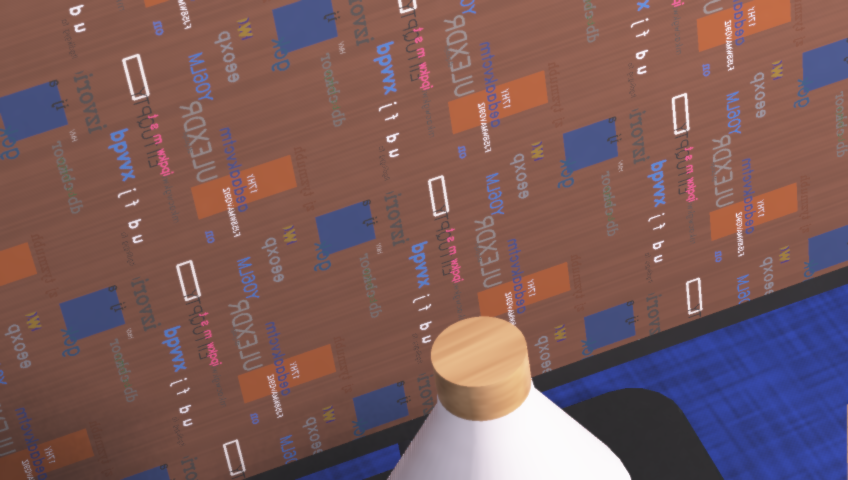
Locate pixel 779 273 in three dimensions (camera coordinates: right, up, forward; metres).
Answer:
(0.143, -0.013, 1.075)

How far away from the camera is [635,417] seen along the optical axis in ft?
3.959

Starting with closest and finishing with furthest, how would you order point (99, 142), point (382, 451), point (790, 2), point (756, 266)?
point (99, 142), point (790, 2), point (756, 266), point (382, 451)

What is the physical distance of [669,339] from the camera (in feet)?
3.536

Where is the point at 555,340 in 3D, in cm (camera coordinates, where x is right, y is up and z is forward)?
(5.2, -4.0, 105.4)

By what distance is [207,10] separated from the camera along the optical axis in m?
0.893

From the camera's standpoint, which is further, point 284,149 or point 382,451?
point 382,451

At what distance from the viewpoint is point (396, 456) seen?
48.07 inches

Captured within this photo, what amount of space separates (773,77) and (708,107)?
0.027 meters

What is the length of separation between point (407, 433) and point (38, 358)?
0.166 metres

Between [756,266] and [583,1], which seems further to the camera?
[756,266]

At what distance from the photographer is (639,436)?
1198 millimetres

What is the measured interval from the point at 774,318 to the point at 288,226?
0.361 metres

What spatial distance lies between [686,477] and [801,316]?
0.119 meters

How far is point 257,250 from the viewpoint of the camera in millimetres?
969

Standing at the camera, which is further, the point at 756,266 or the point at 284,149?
the point at 756,266

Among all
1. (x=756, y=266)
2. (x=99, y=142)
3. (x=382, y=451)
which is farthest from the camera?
(x=382, y=451)

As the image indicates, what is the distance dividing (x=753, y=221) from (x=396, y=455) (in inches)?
9.70

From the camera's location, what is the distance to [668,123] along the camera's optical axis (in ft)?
3.281

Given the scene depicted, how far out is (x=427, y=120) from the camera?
95.7 centimetres

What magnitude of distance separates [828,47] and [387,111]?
17.6 centimetres

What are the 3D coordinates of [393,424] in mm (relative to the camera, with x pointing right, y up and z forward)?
(-12, -73, 1053)

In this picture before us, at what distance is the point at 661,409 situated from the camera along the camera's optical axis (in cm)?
120.8
